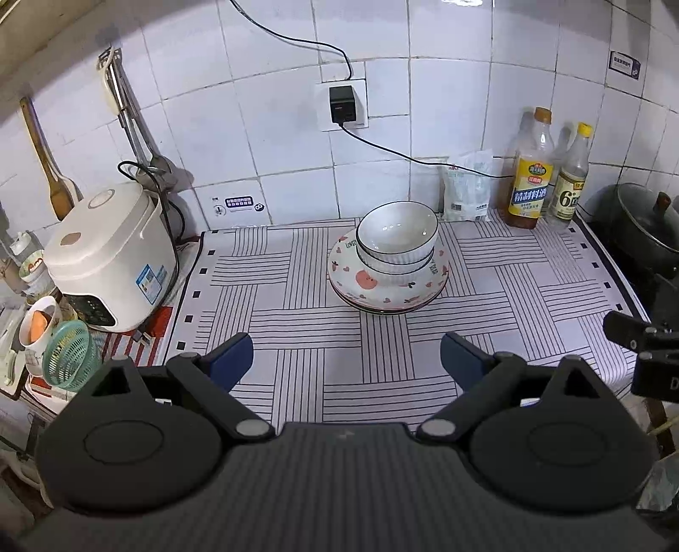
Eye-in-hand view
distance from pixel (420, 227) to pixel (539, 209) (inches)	13
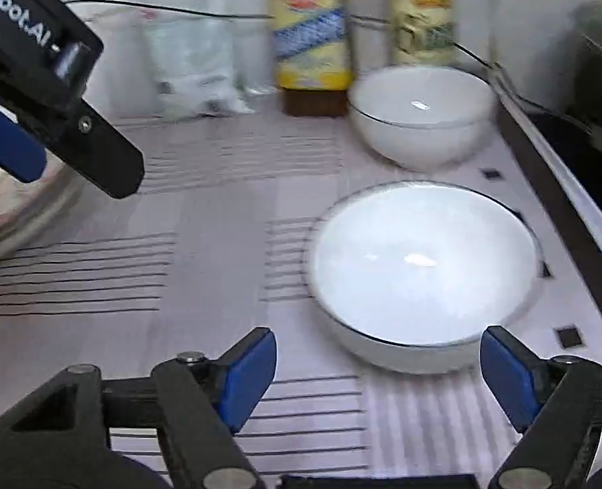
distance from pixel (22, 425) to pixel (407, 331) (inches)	9
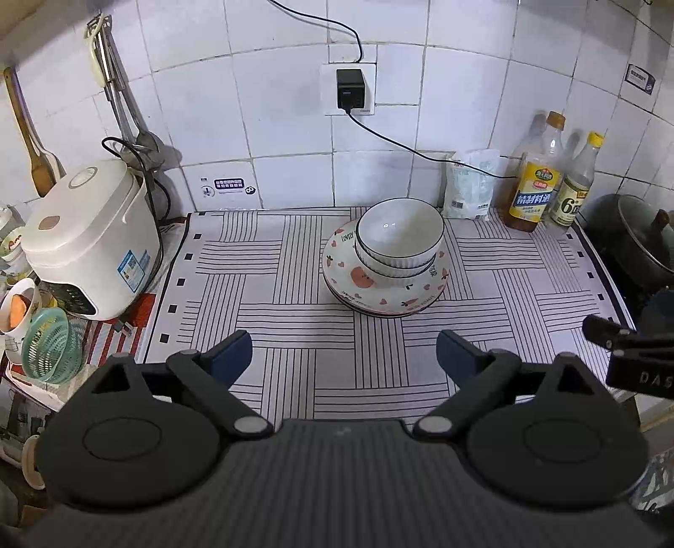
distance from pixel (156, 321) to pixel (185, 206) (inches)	11
